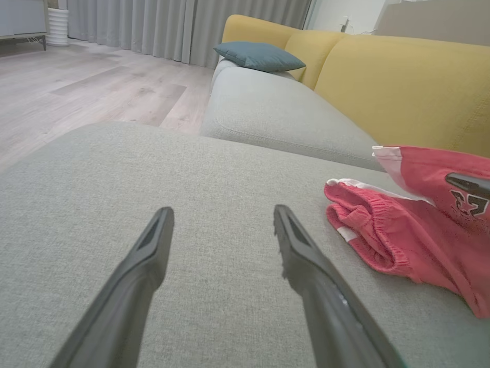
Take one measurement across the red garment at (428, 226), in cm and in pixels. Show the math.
Physical span ~ 12.1 cm
Edges: (409, 277), (458, 152)
Apparent span = sqrt((458 - 409)**2 + (277 - 152)**2) = 134 px
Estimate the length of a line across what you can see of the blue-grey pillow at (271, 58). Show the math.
Physical span ~ 65.8 cm
Edges: (214, 46), (305, 66)
Apparent span = sqrt((305 - 214)**2 + (66 - 46)**2) = 93 px
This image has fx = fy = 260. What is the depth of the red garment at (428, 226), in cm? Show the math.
Depth = focal length * physical span / apparent span = 260 * 12.1 / 134 = 23.5 cm
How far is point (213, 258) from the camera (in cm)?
23.4
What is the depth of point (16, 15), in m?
2.00
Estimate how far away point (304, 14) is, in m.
3.20
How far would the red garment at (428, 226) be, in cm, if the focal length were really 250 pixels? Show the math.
Depth = focal length * physical span / apparent span = 250 * 12.1 / 134 = 22.6 cm
